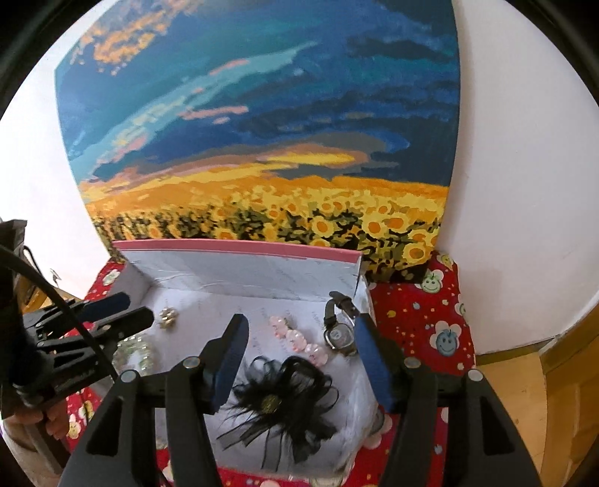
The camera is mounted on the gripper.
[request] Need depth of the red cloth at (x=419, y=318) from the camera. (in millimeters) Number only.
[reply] 204
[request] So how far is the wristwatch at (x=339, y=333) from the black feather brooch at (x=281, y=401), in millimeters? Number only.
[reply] 86
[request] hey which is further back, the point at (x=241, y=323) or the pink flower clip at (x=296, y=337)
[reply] pink flower clip at (x=296, y=337)
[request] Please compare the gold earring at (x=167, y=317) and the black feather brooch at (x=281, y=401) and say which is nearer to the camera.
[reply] black feather brooch
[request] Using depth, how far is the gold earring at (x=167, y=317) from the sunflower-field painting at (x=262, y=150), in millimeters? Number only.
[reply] 206
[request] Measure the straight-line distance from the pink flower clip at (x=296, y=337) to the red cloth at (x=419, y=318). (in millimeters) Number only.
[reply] 125
